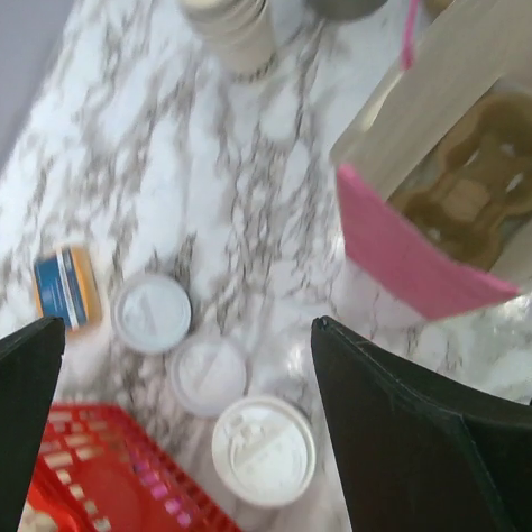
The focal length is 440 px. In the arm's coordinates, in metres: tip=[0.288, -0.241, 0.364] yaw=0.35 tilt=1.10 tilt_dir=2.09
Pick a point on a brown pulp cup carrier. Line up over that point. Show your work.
Brown pulp cup carrier: at (497, 161)
Spot straight below the gripper: (304, 343)
Gap right in the image ≈ 0.199 m
Gap up in the image ≈ 0.175 m
Image right, in the arm's axes = (cos(yaw), sin(yaw)) = (cos(0.35), sin(0.35)) = (0.939, 0.343)
Image up, in the arm's axes = (-sin(yaw), cos(yaw)) = (-0.343, 0.939)
Move = gap right × image right + gap up × image up = 0.199 × (0.939, 0.343) + 0.175 × (-0.343, 0.939) = (0.127, 0.233) m
New position = tip + move = (0.288, -0.241) + (0.127, 0.233) = (0.415, -0.008) m
Distance to move = √(0.127² + 0.233²) = 0.265 m
Lined up to begin with (within 0.02 m)? 0.265 ≥ 0.02, so no
